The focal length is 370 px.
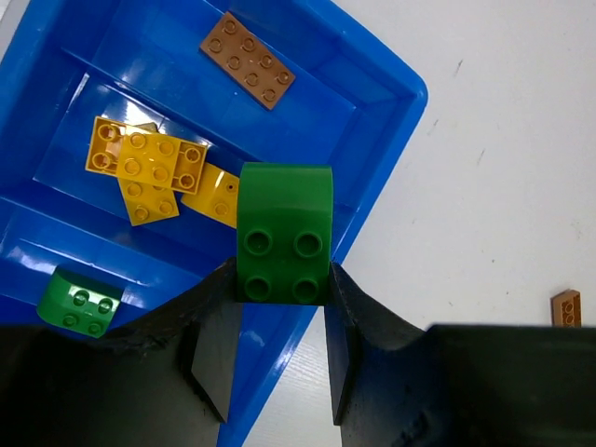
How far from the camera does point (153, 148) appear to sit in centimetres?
21.5

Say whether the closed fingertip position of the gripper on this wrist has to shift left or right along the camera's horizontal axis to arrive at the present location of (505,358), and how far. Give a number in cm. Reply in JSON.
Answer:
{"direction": "right", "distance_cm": 2.4}

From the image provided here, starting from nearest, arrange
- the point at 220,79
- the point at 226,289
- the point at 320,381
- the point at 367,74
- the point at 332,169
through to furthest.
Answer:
the point at 226,289
the point at 367,74
the point at 220,79
the point at 332,169
the point at 320,381

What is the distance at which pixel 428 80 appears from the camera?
31.6 centimetres

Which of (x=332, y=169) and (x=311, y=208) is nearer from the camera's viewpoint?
(x=311, y=208)

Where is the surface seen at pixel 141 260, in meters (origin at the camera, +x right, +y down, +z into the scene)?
(-0.116, 0.025, 0.269)

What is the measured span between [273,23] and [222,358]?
207mm

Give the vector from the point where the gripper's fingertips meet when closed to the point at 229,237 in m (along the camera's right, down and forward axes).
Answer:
(-0.047, -0.009, 0.136)

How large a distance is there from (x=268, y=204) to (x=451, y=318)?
0.331m

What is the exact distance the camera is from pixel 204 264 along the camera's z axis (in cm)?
27.0

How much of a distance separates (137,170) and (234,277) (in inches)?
4.85

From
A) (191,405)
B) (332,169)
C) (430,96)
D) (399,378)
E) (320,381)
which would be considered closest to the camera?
(399,378)

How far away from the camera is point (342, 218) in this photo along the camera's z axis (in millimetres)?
236

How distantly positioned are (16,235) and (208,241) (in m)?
0.124

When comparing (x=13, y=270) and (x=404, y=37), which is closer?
(x=13, y=270)

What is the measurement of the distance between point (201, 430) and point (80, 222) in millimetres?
182

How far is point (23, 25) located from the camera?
155 millimetres

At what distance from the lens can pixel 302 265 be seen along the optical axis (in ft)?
0.412

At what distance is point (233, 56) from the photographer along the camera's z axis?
0.247 metres

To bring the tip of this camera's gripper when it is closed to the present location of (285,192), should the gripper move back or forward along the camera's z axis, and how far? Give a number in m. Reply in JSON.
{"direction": "back", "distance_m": 0.028}

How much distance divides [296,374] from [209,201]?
7.51 inches

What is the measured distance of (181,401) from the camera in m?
0.071

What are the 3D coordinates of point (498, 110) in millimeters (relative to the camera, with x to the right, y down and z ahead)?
(192, -112, 347)

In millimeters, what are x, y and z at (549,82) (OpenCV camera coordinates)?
(251, -144, 360)

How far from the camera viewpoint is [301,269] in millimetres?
126

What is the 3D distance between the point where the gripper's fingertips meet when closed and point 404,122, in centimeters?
13.2

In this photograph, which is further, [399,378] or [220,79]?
[220,79]
